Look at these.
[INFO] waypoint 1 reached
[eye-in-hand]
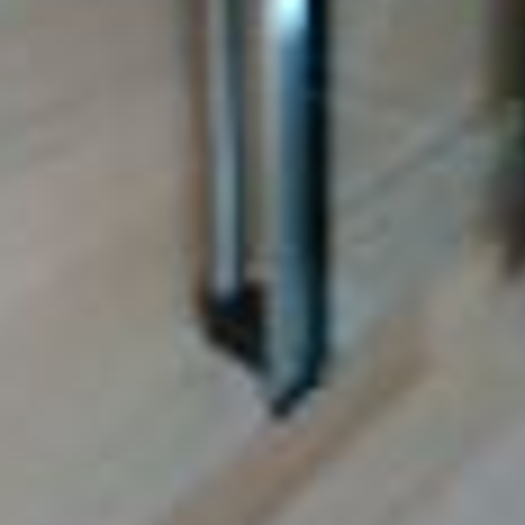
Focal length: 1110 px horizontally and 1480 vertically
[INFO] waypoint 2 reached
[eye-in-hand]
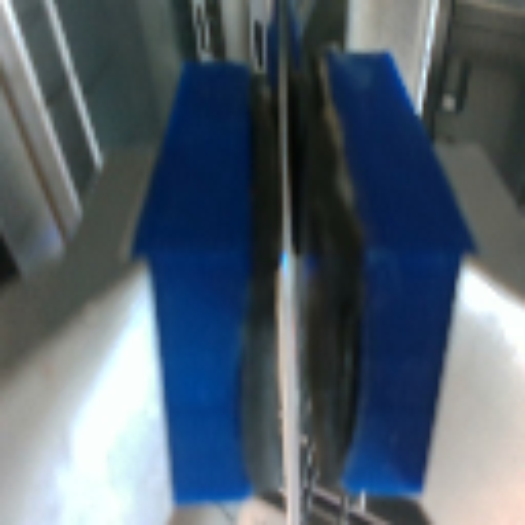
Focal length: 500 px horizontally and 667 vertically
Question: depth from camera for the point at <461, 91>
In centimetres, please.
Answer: Maybe 28.3 cm.

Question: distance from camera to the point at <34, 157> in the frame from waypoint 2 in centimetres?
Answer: Somewhere near 12.9 cm.

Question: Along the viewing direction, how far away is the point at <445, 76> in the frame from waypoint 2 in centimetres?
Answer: Its depth is about 28.7 cm.

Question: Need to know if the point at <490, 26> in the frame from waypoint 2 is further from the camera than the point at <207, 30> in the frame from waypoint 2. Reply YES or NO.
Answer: YES

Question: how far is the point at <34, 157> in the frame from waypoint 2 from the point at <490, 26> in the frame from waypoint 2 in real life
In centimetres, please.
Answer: I'd say 25.3 cm.

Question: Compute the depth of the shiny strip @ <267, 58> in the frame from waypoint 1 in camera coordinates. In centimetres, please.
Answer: The shiny strip @ <267, 58> in the frame from waypoint 1 sits about 34.1 cm away.

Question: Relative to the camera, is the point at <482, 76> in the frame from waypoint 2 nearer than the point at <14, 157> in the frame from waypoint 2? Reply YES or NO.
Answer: NO

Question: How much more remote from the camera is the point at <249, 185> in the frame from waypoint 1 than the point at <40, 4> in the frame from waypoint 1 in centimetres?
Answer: About 4.9 cm.

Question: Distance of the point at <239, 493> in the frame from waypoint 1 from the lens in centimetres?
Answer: It's 42.6 cm away.

